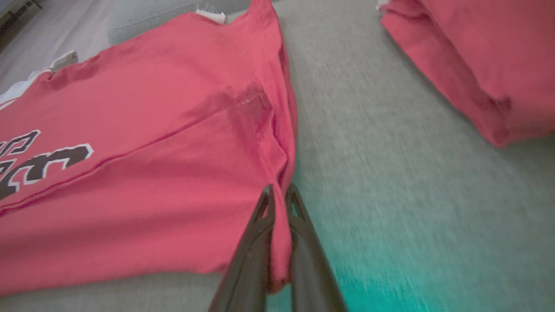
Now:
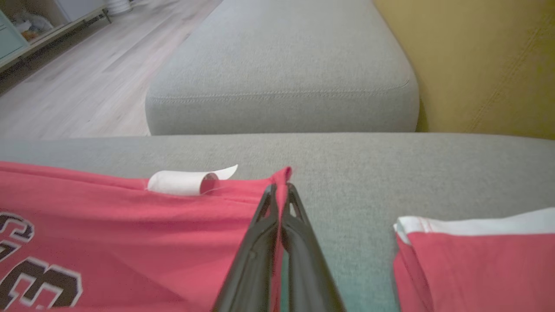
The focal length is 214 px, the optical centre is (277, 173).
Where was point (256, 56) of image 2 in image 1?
out of view
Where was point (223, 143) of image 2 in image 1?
hidden
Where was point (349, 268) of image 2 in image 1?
[344, 43]
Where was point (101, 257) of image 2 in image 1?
[114, 102]
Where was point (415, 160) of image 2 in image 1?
out of view
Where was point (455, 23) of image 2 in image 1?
out of view
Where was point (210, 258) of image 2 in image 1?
[217, 64]
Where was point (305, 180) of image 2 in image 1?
[289, 12]
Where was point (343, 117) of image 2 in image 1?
out of view
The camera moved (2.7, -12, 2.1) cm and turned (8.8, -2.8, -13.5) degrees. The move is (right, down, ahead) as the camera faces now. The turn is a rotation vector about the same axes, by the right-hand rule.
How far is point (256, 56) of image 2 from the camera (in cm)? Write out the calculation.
In image 1: out of view, so can't triangulate
Depth by eye: about 41.4 cm
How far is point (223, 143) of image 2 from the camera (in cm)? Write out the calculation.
In image 1: hidden, so can't triangulate
Depth by eye: about 26.0 cm
